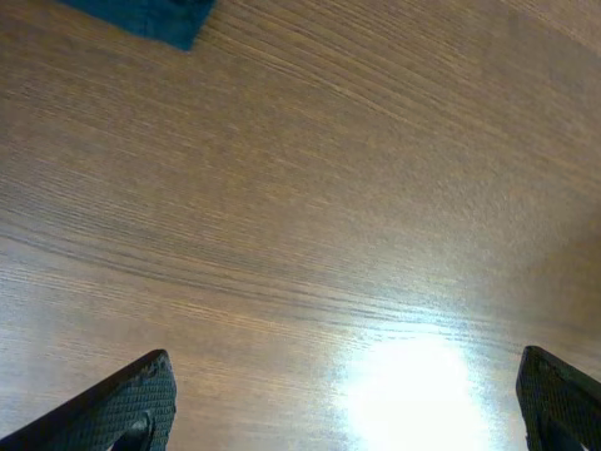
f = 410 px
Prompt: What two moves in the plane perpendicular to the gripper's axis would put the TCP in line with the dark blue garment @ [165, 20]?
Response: left by 11.3 centimetres / up by 7.7 centimetres

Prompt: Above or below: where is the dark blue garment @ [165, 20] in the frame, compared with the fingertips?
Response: above

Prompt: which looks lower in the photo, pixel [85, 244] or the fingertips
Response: the fingertips

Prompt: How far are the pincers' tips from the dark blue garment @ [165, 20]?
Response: about 24.8 centimetres

